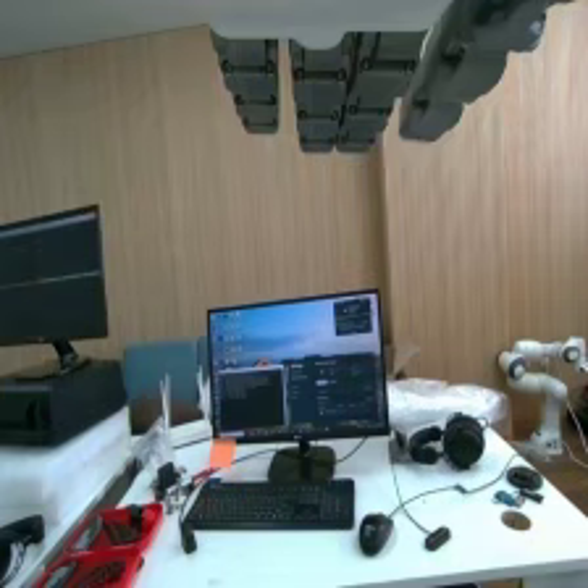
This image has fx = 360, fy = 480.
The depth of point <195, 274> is 9.2 feet.
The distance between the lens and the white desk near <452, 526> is 2.7 feet.
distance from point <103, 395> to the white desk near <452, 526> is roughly 3.7 feet
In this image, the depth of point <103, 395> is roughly 4.0 feet.
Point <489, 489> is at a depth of 3.0 feet.
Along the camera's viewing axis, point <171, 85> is 9.0 feet out.
